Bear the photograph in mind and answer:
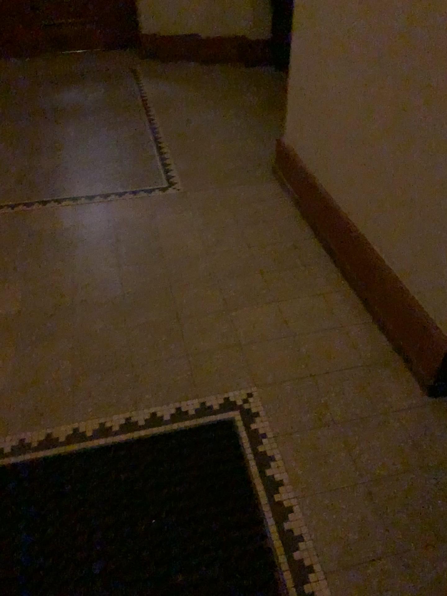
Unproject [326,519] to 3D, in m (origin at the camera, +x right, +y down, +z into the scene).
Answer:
(0.28, 0.61, 1.33)

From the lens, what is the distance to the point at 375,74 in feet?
5.47

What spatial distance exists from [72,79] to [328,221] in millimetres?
3160

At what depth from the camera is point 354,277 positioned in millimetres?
2020

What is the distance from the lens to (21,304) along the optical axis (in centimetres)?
202

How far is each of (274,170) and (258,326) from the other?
1279mm

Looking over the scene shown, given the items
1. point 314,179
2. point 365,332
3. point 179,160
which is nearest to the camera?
point 365,332

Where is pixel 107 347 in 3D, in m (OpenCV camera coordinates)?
(-0.43, 0.20, 1.83)

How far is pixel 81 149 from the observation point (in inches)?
126

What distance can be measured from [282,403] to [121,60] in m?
4.18

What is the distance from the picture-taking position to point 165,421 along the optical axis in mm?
1582

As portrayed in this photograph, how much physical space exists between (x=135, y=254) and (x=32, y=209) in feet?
2.38

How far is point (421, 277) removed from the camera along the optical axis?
1.58 meters

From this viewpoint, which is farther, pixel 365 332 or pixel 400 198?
pixel 365 332

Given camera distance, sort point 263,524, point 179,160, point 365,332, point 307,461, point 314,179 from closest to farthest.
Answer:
point 263,524 → point 307,461 → point 365,332 → point 314,179 → point 179,160

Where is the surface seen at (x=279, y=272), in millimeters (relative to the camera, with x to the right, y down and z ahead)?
(249, -84, 2168)

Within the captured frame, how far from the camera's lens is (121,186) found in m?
2.80

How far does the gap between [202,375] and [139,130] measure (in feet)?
7.43

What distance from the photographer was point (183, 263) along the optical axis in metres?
2.23

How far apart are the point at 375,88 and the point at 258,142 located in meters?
1.63

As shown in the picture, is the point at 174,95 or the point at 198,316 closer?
the point at 198,316

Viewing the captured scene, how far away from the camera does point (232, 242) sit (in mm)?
2354

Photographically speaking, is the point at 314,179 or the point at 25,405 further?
the point at 314,179
